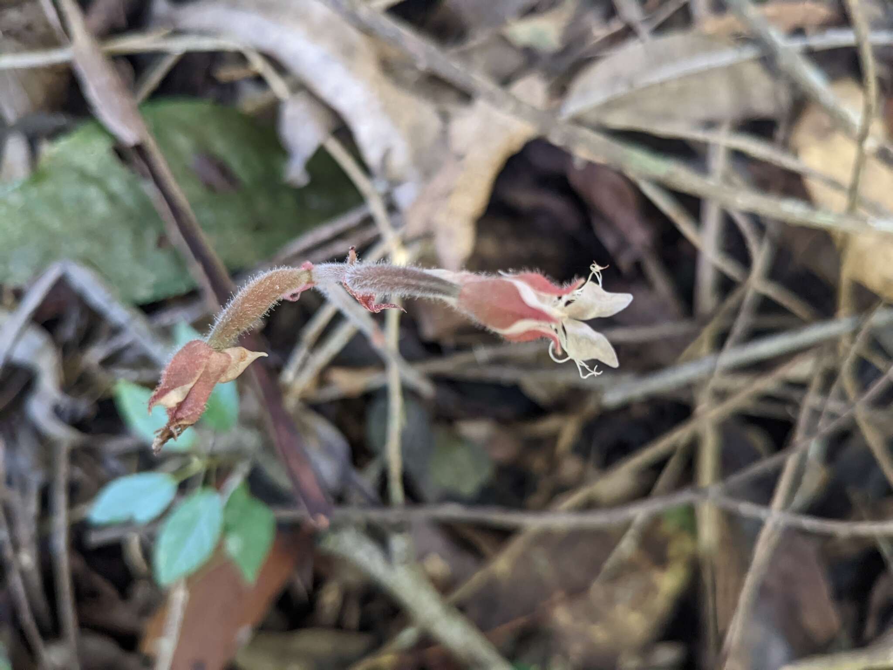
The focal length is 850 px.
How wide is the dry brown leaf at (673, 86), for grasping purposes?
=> Somewhere near 1.2 cm.
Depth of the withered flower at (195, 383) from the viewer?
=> 7.8 cm.
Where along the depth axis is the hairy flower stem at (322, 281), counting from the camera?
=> About 8.2 cm.
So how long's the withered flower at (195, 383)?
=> It's about 1.2 cm long.
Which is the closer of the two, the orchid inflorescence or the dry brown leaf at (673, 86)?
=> Going with the orchid inflorescence.
